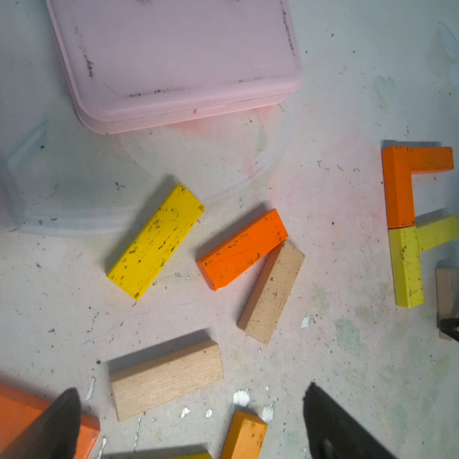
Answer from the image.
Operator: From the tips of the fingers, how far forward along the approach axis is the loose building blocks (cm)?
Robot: Approx. 11.6cm.
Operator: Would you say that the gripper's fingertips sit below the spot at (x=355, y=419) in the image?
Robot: Nope.
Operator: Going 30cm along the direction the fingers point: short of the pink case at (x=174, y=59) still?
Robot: Nope
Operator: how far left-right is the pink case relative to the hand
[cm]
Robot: For the pink case: 1.3cm to the left.
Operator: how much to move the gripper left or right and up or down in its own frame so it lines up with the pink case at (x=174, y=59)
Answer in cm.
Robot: It's 1.3cm to the left and 11.6cm up.
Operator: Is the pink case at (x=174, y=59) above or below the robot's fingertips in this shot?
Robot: In the shot, the pink case at (x=174, y=59) is above the robot's fingertips.
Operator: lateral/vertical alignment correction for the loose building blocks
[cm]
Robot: Go 2.8cm to the left and 0.1cm up.
